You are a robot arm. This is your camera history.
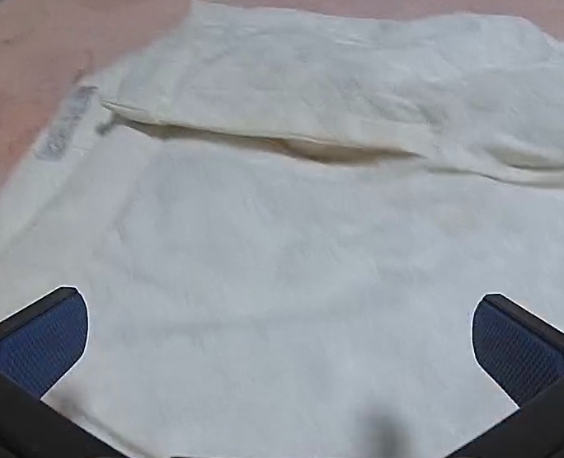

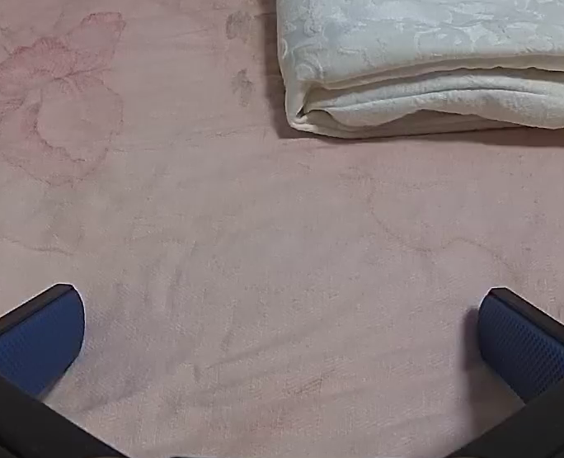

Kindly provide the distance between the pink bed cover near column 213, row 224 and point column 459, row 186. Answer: 2.9 in
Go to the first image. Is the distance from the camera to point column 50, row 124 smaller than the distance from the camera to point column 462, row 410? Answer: no
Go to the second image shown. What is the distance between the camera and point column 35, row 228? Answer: 6.3 in
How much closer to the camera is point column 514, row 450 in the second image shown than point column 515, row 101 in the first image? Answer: 8.5 in
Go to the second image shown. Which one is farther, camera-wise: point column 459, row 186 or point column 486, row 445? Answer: point column 459, row 186
